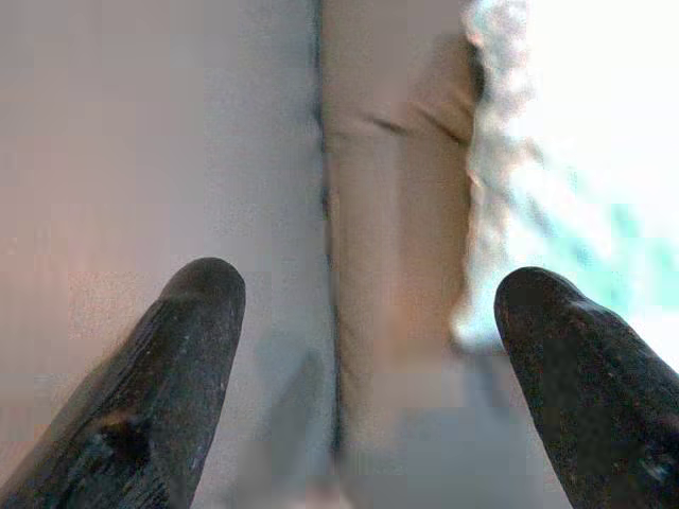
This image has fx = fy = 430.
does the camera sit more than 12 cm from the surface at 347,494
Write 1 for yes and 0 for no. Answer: 1
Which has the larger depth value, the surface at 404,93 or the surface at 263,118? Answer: surface at 404,93
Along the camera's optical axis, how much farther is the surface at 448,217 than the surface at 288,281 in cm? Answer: 3.9
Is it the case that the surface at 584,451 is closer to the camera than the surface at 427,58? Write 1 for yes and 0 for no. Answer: 1
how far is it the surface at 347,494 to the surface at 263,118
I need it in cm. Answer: 21.4
